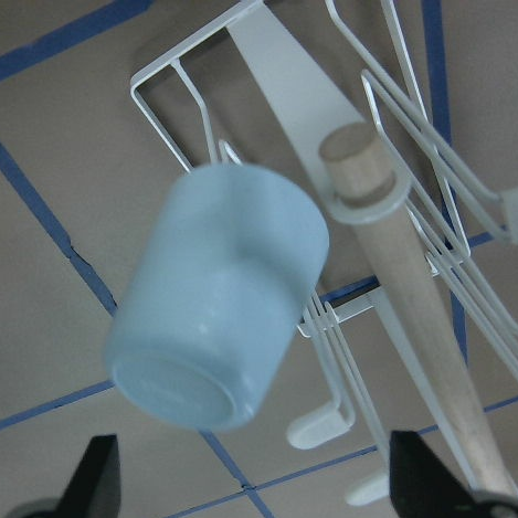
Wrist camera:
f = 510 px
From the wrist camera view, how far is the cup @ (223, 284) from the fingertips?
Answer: 6 cm, roughly.
